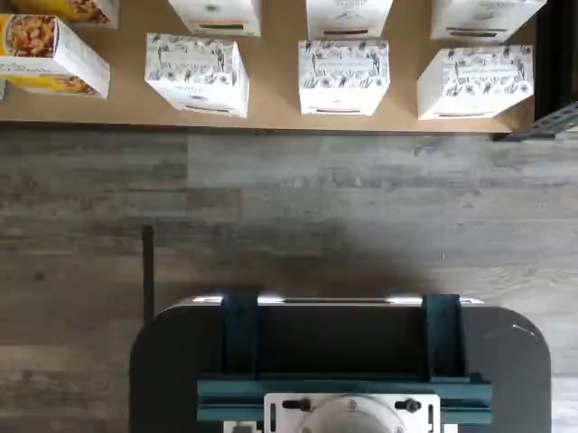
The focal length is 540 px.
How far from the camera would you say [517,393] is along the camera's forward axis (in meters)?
0.645

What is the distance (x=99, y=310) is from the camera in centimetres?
99.7

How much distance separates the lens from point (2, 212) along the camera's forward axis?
1003 millimetres

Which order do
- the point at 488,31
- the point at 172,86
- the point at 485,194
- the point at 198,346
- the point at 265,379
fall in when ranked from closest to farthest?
the point at 265,379, the point at 198,346, the point at 172,86, the point at 488,31, the point at 485,194

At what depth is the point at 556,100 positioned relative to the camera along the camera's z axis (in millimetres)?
897

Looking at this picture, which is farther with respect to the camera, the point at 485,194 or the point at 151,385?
the point at 485,194

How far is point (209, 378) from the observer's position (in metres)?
0.597

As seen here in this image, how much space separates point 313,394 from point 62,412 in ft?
2.062

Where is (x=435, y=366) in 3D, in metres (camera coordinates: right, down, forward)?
(0.161, 0.162, 0.632)

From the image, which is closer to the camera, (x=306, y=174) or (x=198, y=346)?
(x=198, y=346)

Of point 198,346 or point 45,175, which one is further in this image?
point 45,175

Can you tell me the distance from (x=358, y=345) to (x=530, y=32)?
0.641m

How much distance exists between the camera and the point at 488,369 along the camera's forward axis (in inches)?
25.39

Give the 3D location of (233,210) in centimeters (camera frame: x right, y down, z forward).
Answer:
(-11.5, -2.9, 99.2)

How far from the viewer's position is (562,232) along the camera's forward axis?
3.198ft

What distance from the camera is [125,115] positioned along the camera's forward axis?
929 millimetres

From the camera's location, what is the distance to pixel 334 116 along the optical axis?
0.919 metres

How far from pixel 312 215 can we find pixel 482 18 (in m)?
0.417

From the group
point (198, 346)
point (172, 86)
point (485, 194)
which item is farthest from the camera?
point (485, 194)

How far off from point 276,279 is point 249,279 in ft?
0.162

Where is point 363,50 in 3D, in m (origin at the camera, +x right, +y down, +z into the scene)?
(0.089, -0.235, 0.732)

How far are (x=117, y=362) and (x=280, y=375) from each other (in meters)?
0.495

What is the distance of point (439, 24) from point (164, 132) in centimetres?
50.6
